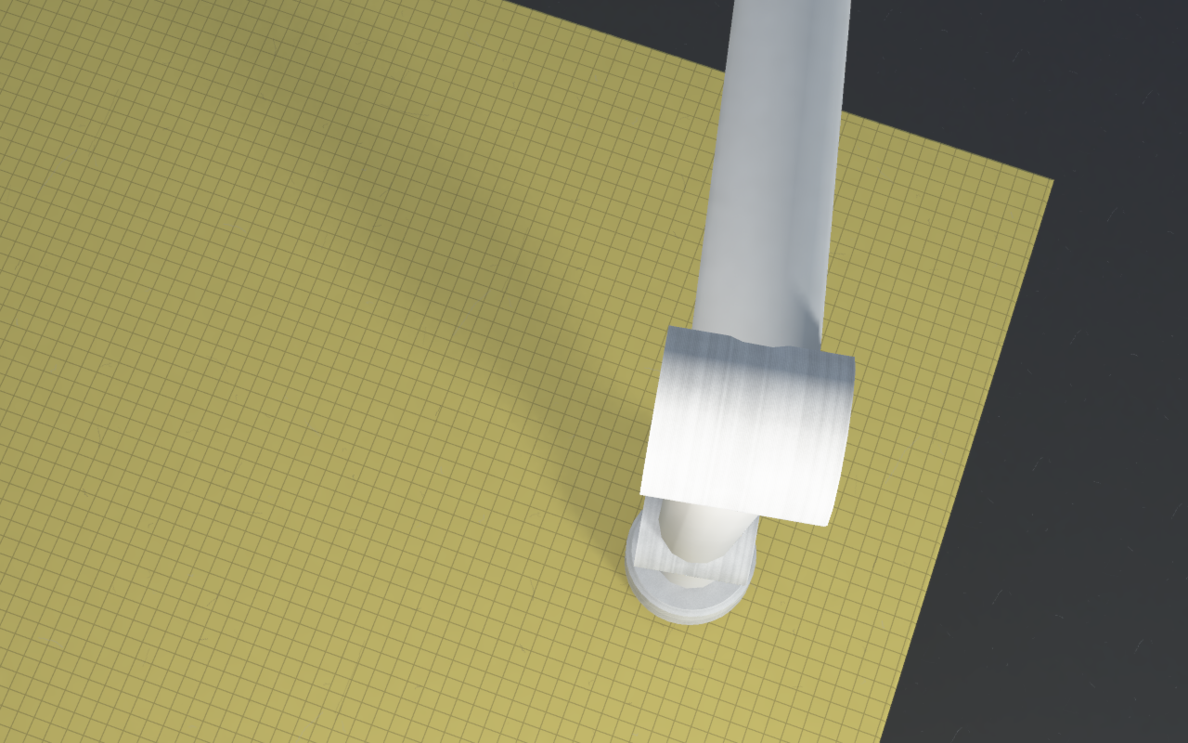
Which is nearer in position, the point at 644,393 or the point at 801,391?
the point at 801,391

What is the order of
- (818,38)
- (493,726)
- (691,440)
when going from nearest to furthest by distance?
(691,440), (818,38), (493,726)

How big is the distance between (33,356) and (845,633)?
2.034 feet

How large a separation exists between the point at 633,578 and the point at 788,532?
0.406ft

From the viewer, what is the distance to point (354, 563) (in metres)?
1.52

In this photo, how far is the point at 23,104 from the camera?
5.357 ft

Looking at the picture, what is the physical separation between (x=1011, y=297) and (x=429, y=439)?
1.457 feet

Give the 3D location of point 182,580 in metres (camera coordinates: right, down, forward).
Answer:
(-0.290, 0.148, 1.516)

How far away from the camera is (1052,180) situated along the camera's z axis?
5.346ft

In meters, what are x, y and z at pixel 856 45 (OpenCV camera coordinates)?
(0.295, -0.367, 2.420)

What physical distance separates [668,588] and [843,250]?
0.30 meters

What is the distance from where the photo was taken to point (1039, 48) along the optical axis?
7.951ft

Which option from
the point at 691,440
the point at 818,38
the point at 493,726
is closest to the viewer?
the point at 691,440

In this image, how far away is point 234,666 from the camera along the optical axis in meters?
1.50

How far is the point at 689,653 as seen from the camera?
59.30 inches

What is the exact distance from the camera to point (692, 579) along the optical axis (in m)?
1.46

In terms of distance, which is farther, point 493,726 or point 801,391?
point 493,726

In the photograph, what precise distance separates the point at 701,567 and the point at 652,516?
47 mm

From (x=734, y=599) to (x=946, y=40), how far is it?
1.12 metres

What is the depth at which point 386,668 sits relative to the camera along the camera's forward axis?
1499mm

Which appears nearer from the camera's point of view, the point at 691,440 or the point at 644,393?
the point at 691,440

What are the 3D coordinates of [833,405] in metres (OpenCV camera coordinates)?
(0.093, 0.013, 0.831)

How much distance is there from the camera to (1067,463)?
7.434 ft
